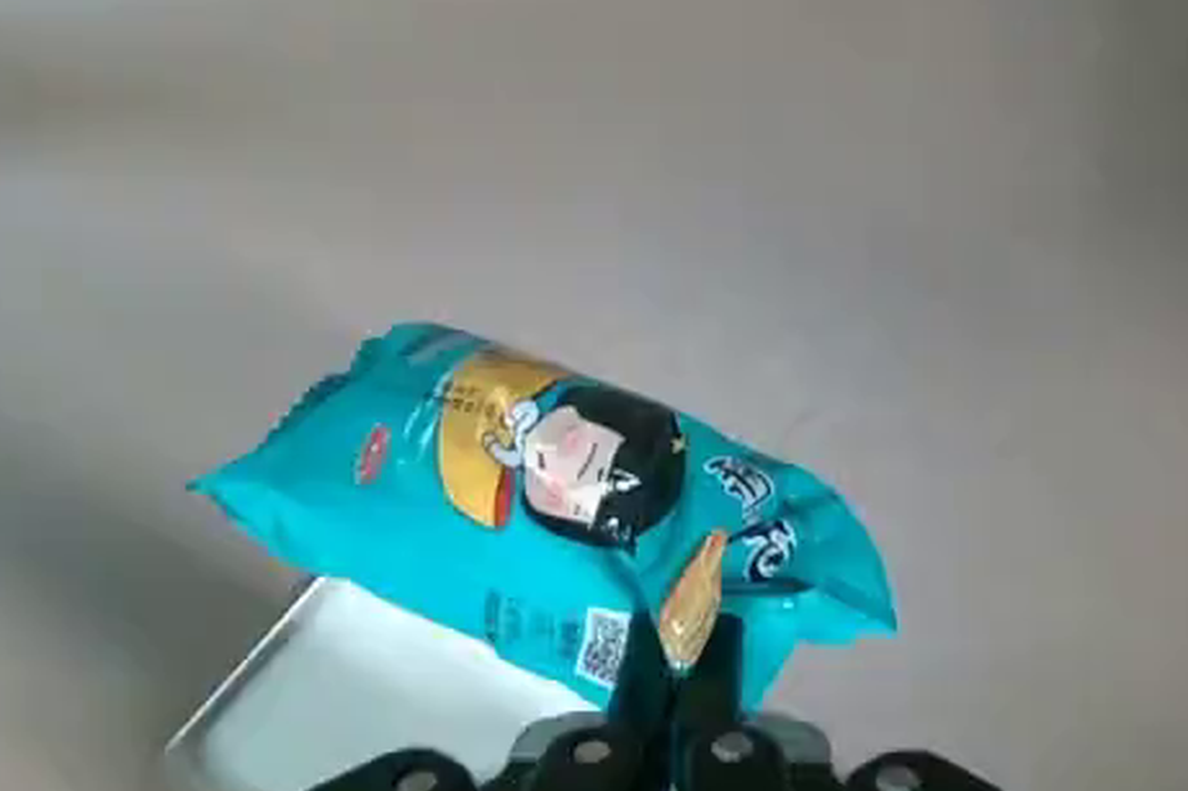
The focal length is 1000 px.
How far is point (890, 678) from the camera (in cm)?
49.6
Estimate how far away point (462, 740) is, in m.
0.53
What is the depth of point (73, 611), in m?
0.53
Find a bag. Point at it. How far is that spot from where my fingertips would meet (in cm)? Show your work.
Where the fingertips would meet: at (690, 663), depth ≈ 15.6 cm
Bag: at (521, 501), depth ≈ 14.7 cm
Forward = object depth − fingertip depth = 14.7 − 15.6 = -0.9 cm
Right of the fingertips ≈ -2.4 cm
Down from the fingertips ≈ -2.7 cm
Total distance = √(forward² + right² + down²) = √((-0.9)² + (-2.4)² + (-2.7)²) = 3.7 cm
